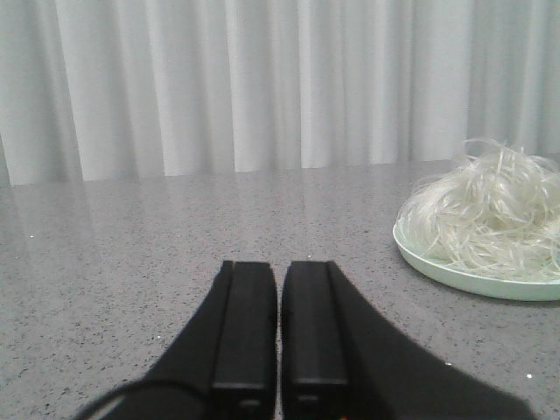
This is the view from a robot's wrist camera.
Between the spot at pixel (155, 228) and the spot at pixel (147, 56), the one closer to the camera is the spot at pixel (155, 228).
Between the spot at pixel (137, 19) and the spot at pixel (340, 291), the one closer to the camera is the spot at pixel (340, 291).
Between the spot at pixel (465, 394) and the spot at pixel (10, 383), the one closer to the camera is the spot at pixel (465, 394).
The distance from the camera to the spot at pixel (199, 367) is 2.9in.
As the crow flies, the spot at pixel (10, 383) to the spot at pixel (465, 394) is 11.8in.
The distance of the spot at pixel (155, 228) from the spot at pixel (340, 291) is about 18.3in.
